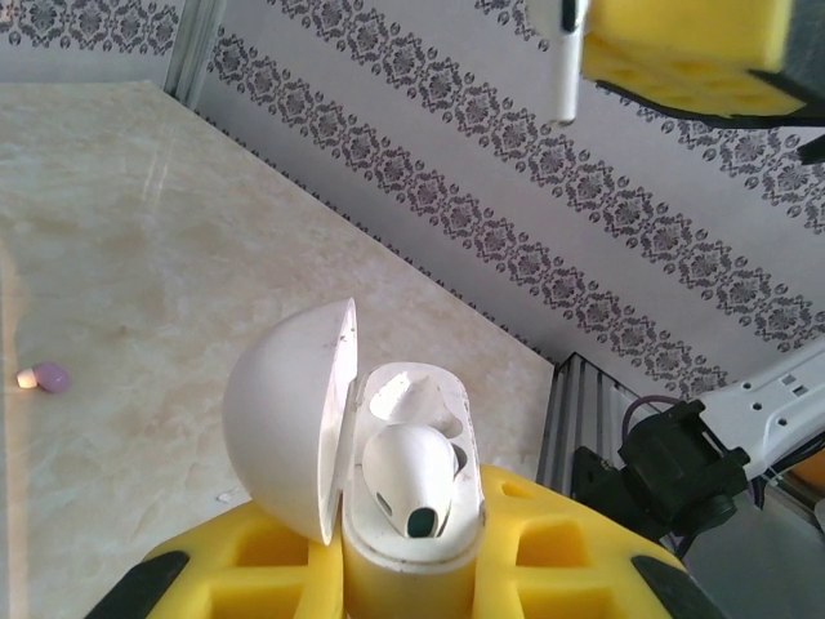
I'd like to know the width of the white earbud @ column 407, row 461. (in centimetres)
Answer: 1.2 cm
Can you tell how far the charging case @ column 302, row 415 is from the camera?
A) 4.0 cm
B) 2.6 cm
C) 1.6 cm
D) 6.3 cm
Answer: D
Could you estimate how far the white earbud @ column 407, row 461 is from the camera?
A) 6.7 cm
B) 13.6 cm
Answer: A
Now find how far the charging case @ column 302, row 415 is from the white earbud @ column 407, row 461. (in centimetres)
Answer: 1.5 cm
